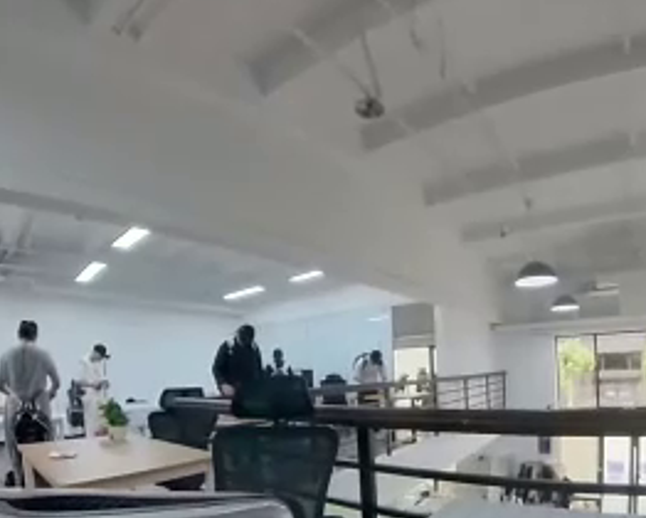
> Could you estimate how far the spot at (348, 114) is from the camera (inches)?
About 148.0 inches from the camera.
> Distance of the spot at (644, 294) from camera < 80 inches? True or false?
False.
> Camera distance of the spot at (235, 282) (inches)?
It's about 264.3 inches away.
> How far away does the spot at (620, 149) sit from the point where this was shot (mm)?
Around 3655 millimetres.
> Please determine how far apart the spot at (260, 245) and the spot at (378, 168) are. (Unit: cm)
It's about 209.9 centimetres.
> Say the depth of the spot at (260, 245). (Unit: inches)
Looks like 129.4 inches.
